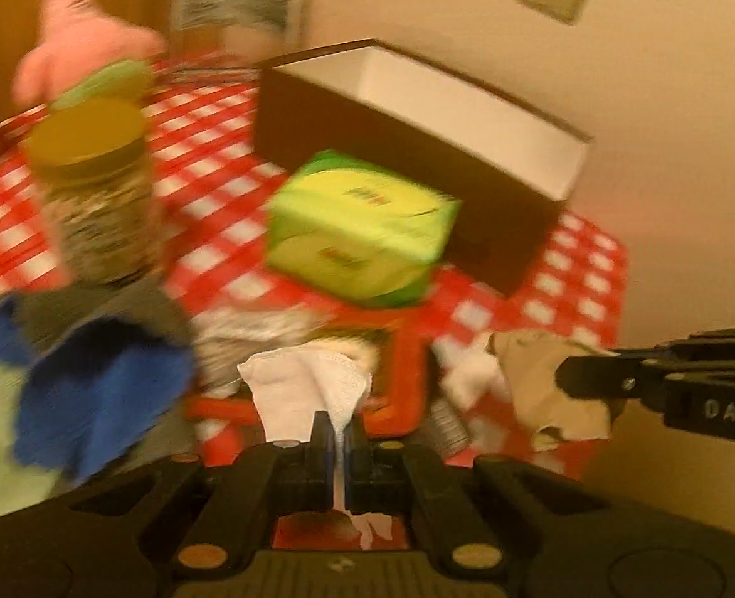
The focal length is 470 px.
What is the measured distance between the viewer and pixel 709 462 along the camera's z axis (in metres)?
0.67

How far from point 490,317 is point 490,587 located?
0.38 metres

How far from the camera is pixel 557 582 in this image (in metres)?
0.05

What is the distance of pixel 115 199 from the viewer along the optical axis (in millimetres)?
274

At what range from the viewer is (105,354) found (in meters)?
0.24

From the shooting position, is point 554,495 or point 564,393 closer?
point 554,495

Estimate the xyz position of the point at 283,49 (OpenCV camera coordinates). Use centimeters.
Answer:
(-12.7, -39.5, 65.6)

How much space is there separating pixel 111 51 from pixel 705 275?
847 millimetres

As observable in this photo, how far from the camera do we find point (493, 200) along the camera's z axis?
394 millimetres

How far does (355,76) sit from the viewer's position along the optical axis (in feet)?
2.05

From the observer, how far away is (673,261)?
568mm

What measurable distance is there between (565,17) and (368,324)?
0.48m

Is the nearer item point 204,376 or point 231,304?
point 204,376

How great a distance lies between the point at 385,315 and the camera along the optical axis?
337 millimetres

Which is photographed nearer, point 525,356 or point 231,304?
point 525,356

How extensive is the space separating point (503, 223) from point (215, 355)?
26.7 cm

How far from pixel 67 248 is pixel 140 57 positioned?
0.37 meters

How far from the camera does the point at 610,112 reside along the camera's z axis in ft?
1.72

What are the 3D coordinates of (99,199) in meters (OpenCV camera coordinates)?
(-0.174, -0.066, 0.265)

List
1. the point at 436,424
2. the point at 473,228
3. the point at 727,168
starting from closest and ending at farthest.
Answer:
the point at 436,424 < the point at 473,228 < the point at 727,168

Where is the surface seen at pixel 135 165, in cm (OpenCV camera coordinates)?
(-15.3, -9.0, 27.5)

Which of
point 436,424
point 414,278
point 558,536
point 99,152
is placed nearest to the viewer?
point 558,536

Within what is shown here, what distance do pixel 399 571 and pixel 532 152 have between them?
0.61 metres
